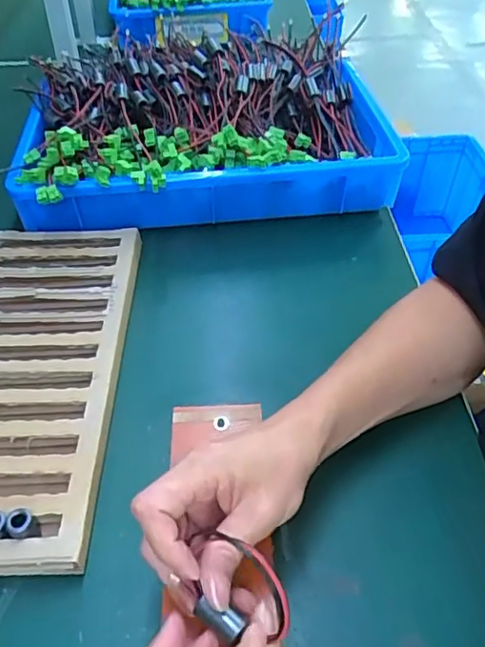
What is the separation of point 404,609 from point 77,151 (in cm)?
50.1

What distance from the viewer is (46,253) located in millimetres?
584

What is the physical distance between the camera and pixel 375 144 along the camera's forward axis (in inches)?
26.47

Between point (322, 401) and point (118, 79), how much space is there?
0.49 meters

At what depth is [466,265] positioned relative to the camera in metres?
0.45

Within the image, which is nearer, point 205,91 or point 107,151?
point 107,151

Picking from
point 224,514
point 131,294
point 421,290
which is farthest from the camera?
point 131,294

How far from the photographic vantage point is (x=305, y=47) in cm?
75.5

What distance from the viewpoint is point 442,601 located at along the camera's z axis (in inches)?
15.41

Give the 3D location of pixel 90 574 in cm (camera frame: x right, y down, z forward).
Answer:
(-10.1, 16.8, 38.4)

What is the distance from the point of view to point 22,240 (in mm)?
598

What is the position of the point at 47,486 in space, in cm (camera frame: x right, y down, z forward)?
(-14.5, 12.1, 42.2)

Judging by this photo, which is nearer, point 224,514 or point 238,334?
point 224,514

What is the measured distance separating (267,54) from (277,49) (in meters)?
0.02

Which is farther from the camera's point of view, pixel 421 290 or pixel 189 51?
pixel 189 51

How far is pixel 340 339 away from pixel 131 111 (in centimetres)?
35.4

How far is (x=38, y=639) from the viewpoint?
361mm

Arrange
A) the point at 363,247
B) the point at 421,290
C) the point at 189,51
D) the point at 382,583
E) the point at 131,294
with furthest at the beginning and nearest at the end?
1. the point at 189,51
2. the point at 363,247
3. the point at 131,294
4. the point at 421,290
5. the point at 382,583

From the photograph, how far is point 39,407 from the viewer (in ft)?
1.50

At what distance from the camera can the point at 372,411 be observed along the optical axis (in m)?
0.42

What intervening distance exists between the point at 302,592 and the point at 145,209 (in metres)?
0.40

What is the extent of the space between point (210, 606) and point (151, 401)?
7.66 inches

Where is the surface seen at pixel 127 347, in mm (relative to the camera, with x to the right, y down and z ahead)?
(-103, 21, 506)
